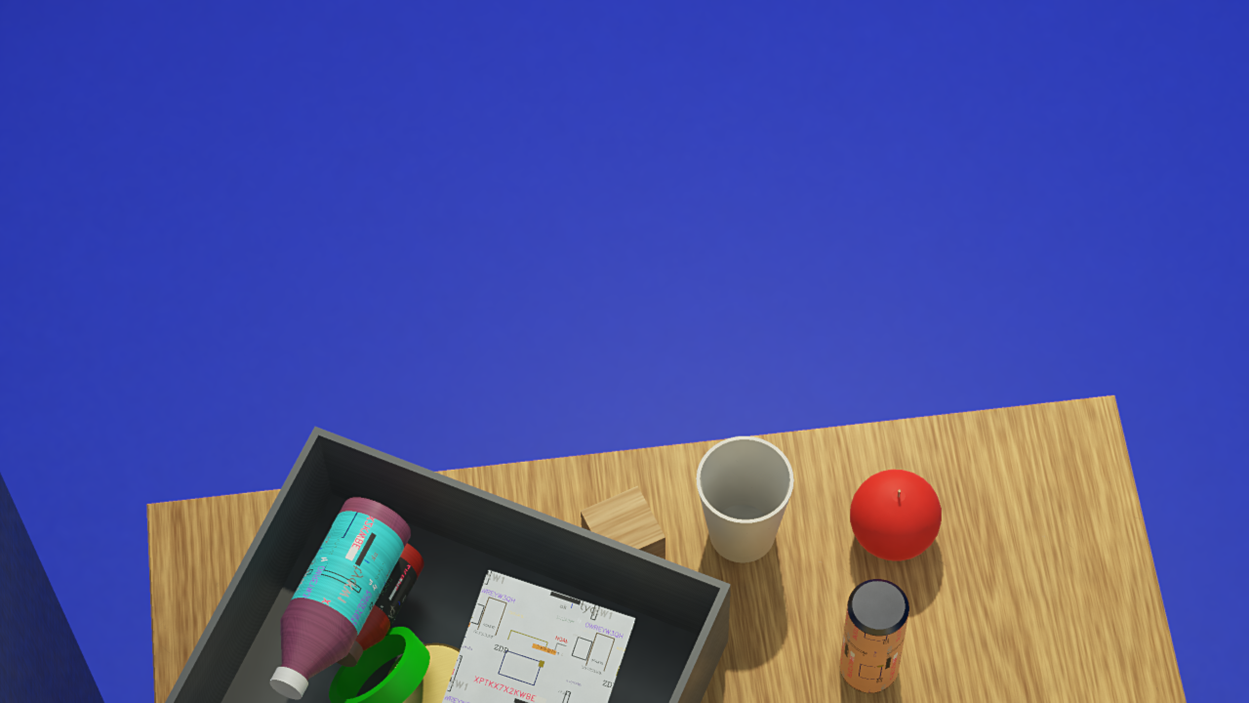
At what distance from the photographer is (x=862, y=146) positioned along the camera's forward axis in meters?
3.812

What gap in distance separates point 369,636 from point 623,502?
0.261 meters

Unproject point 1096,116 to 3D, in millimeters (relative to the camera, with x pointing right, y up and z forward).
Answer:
(640, 318, 3830)

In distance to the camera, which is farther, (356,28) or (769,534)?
(356,28)

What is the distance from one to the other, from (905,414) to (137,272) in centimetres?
102.6

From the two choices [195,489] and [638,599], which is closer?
[638,599]

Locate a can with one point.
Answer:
(873, 635)

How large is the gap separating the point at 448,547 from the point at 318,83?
56.03 inches

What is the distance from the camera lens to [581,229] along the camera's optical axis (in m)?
3.753

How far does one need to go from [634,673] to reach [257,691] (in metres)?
0.337

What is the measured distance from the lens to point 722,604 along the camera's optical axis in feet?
7.984

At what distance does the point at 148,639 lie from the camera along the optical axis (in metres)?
3.470

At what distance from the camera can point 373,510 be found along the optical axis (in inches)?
96.32

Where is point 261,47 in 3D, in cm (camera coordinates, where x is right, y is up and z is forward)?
(-50.3, 42.1, 390.7)

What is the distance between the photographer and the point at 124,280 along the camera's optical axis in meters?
3.724

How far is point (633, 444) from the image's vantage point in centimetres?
359.3

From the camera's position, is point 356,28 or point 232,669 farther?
point 356,28

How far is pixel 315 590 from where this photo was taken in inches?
94.71
